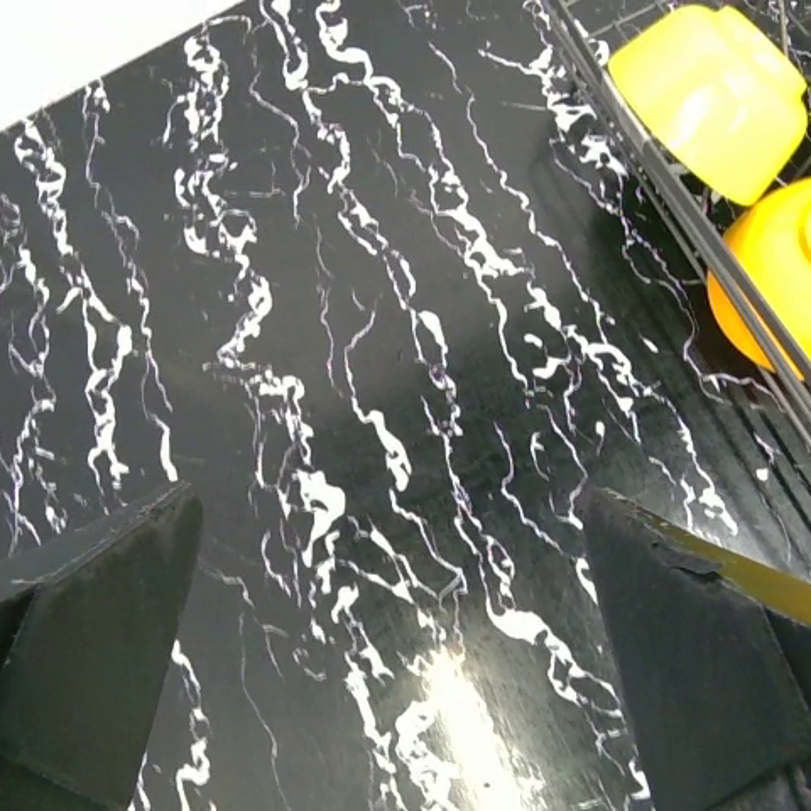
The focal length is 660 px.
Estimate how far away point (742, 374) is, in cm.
37.8
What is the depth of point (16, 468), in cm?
46.5
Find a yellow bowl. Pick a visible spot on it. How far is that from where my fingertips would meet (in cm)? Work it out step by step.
Where the fingertips would meet: at (392, 497), depth ≈ 14.9 cm
Yellow bowl: at (712, 88), depth ≈ 31.6 cm
Ahead = object depth - fingertip depth = 31.6 - 14.9 = 16.7 cm
Right of the fingertips ≈ 15.2 cm
Down from the fingertips ≈ -17.6 cm
Total distance = sqrt(ahead^2 + right^2 + down^2) = sqrt(16.7^2 + 15.2^2 + (-17.6)^2) = 28.6 cm
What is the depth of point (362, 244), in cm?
45.3
